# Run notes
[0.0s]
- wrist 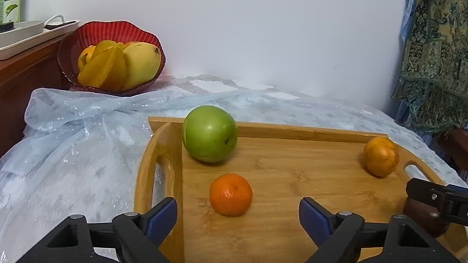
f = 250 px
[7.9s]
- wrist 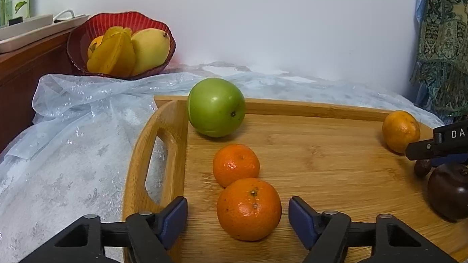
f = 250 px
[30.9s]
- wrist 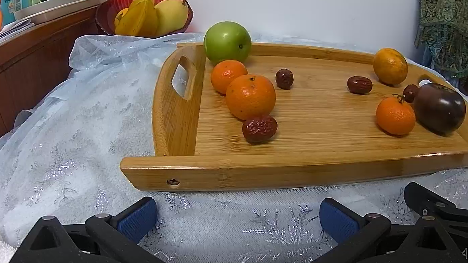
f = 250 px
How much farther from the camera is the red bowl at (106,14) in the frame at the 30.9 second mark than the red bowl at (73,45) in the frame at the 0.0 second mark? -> 65 millimetres.
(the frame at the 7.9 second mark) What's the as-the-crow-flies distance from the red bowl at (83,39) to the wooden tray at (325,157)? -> 471 millimetres.
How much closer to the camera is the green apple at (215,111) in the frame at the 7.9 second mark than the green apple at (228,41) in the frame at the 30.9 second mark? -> 48 millimetres.
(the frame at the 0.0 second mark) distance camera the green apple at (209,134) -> 240 millimetres.
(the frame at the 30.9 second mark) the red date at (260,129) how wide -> 19 millimetres.
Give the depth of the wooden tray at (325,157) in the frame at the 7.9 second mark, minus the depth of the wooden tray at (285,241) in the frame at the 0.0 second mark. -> 50 millimetres.
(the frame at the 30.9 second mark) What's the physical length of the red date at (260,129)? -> 27 millimetres.
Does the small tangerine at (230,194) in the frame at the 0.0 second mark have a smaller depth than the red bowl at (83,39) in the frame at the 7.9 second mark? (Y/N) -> Y.
